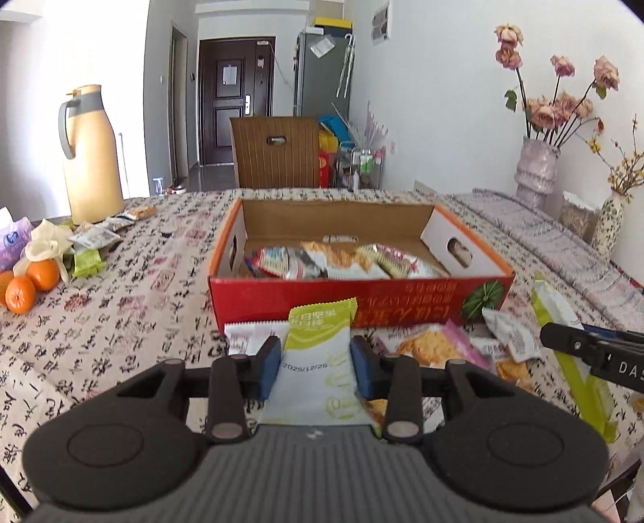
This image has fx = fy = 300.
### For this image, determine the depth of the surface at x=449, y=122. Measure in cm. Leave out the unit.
127.2

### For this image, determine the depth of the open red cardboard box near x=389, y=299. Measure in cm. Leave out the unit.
28.5

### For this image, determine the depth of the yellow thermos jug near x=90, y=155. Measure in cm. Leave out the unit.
47.0

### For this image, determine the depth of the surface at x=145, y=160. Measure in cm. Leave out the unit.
233.0

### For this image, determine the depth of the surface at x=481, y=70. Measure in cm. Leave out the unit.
94.7

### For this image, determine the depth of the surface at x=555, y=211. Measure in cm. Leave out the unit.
69.4

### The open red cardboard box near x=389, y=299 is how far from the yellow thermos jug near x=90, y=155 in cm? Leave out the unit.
64.0

